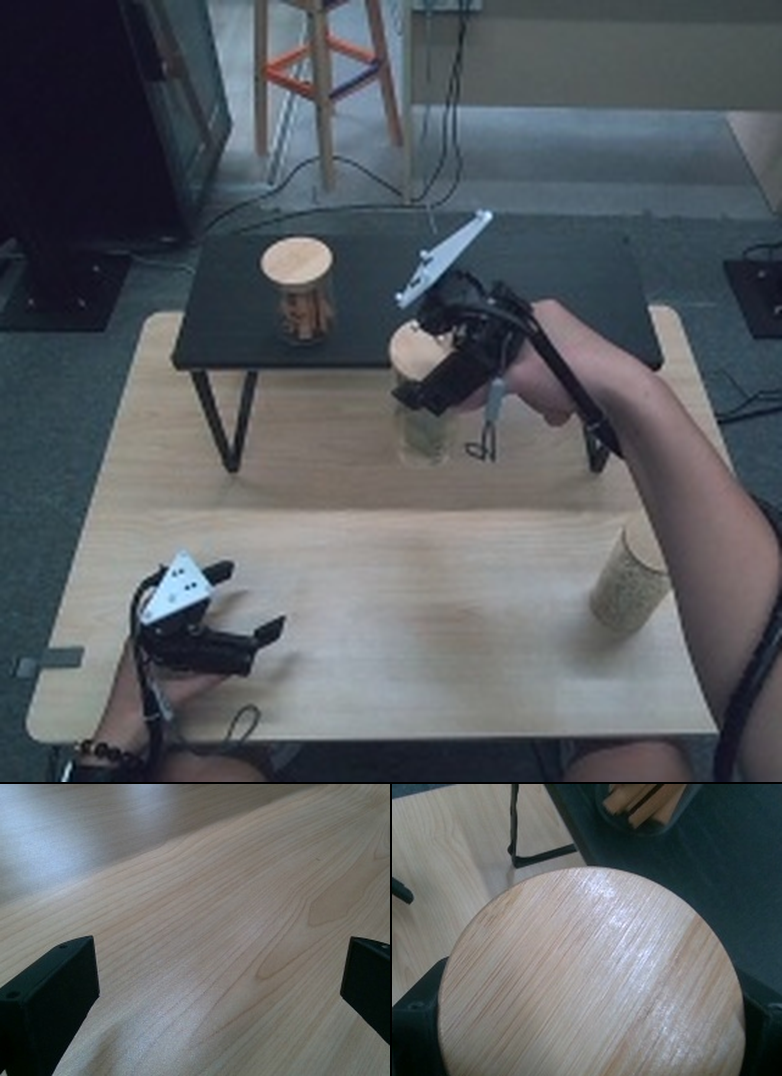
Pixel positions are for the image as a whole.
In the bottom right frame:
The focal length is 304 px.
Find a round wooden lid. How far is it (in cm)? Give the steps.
Location: (590, 993)
Edge pixels: (440, 992), (740, 992)
Size in pixels = 740 - 440 = 300 px
Real size ≈ 7.3 cm
Distance from the camera = focal length · real size / size in pixels = 304 · 7.3 / 300 = 7.4 cm
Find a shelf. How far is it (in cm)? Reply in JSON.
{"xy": [749, 861], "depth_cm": 22.5}
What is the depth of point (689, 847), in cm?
22.3
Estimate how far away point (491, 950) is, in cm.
7.3
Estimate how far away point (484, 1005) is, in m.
0.069
